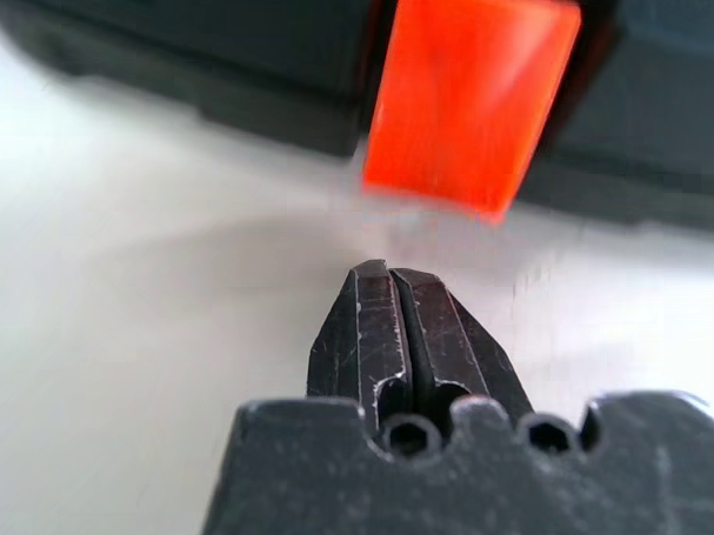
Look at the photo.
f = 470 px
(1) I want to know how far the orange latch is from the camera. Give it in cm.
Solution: 7.3
